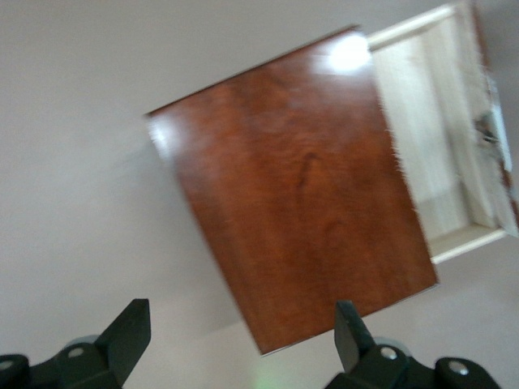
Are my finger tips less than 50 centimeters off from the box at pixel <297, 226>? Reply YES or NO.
YES
